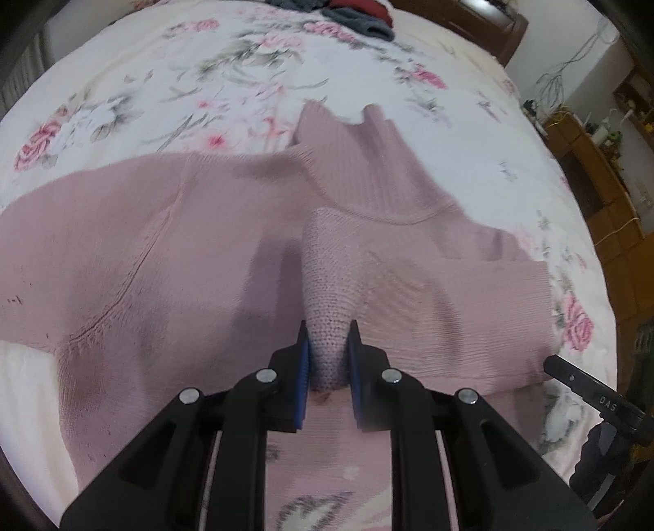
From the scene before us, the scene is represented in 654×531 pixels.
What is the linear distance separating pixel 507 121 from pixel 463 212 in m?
0.526

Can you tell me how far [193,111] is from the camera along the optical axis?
202 mm

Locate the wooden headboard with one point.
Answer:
[482,29]

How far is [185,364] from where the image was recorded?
0.411 feet

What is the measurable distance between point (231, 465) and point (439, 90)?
0.598 meters

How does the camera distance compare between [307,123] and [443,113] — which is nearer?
[307,123]

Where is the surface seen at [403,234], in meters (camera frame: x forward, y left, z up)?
(0.213, -0.065, 0.030)

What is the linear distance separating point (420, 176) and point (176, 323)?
25.7 centimetres

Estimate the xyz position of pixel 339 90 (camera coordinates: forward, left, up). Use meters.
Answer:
(0.286, -0.014, 0.249)

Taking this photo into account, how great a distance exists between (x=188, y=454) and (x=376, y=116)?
1.009 ft

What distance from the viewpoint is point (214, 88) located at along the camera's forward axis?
8.88 inches

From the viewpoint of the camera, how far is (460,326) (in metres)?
0.190

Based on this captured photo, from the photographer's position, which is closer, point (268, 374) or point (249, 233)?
point (268, 374)

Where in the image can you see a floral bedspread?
(213, 69)

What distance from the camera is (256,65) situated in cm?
26.6

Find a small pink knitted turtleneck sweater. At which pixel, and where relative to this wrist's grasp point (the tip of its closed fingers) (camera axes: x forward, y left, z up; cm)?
[171, 253], offset (1.6, 10.7, 4.5)

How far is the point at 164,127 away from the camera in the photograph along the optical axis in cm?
18.4

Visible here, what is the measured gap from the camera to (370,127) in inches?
9.54

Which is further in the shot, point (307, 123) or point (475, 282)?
point (307, 123)

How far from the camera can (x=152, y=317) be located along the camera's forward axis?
0.127 meters
